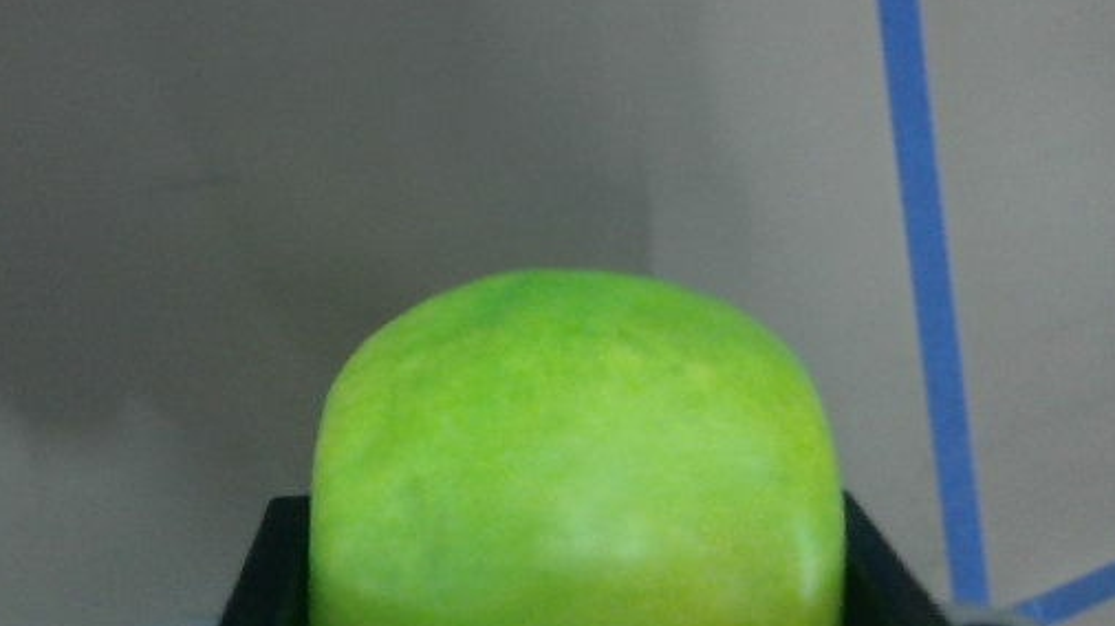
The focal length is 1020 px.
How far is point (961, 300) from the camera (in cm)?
23.0
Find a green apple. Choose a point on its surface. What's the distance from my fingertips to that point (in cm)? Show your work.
Where the fingertips would meet: at (554, 536), depth ~ 16.0 cm
Green apple: at (580, 483), depth ~ 12.5 cm
Ahead = object depth - fingertip depth = 12.5 - 16.0 = -3.5 cm
Right of the fingertips ~ 0.0 cm
Down from the fingertips ~ -1.9 cm
Straight-line distance = sqrt(ahead**2 + right**2 + down**2) = sqrt((-3.5)**2 + 0.0**2 + (-1.9)**2) = 4.0 cm
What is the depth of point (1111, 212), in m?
0.24
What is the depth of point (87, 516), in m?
0.18
